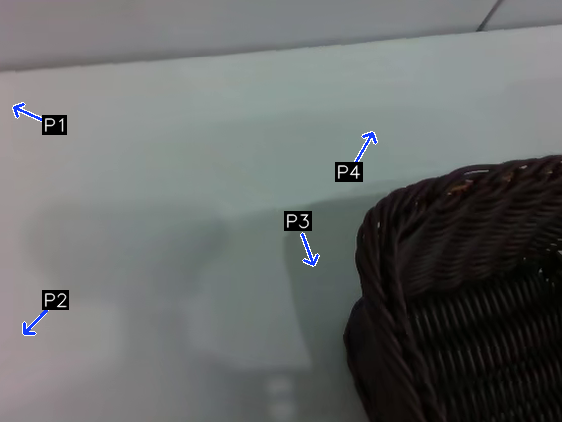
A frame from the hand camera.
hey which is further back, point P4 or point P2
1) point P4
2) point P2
1) point P4
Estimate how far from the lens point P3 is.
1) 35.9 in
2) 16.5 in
2) 16.5 in
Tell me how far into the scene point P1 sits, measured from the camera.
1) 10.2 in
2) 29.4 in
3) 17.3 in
3) 17.3 in
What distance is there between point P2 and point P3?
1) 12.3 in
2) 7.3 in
2) 7.3 in
